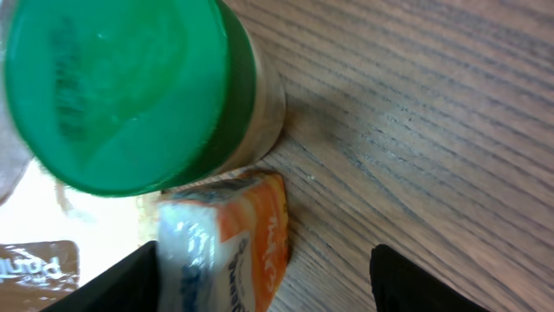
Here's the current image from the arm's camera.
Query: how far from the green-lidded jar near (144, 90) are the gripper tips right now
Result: 2.6 inches
